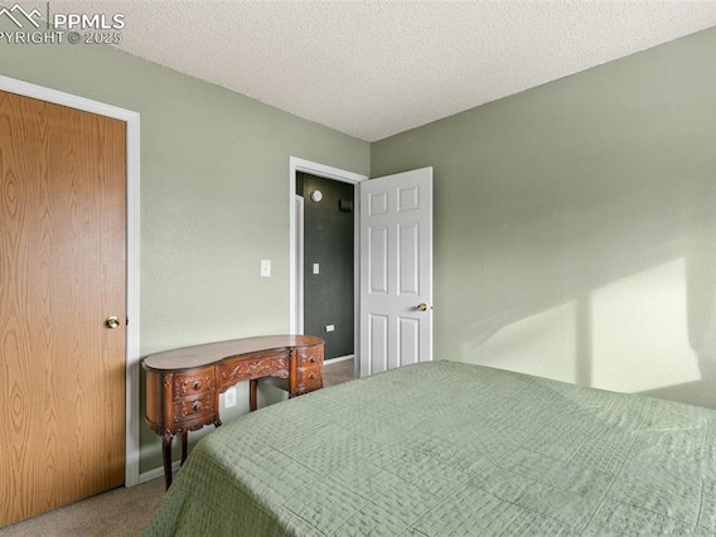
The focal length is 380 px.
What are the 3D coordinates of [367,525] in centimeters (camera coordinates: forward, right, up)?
(72, 2, -49)

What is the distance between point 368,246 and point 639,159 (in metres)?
2.10

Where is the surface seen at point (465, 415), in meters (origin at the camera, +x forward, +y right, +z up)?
(1.26, 0.36, -0.49)

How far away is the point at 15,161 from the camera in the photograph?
6.17 feet

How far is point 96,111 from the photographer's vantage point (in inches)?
83.4

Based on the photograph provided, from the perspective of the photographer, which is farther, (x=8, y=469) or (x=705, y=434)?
(x=8, y=469)

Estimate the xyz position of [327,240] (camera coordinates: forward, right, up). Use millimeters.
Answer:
(4915, -391, 364)

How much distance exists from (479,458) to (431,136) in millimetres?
2767

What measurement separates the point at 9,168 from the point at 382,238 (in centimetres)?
243

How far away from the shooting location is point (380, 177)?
362cm

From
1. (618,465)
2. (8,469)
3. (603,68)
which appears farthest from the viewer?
(603,68)

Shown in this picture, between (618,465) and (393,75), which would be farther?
(393,75)

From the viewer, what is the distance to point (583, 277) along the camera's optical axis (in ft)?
7.73

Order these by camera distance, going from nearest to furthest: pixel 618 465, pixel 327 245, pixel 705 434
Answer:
pixel 618 465 < pixel 705 434 < pixel 327 245

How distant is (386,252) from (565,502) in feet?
8.74

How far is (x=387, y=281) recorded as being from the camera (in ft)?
11.0

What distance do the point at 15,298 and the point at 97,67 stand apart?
1284 millimetres

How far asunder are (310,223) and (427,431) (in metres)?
3.83

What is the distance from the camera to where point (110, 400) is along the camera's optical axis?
216 centimetres

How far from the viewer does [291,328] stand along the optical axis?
3.02 m

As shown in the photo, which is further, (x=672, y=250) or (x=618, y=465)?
(x=672, y=250)

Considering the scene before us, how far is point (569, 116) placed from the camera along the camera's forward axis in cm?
243

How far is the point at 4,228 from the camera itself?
1847 mm
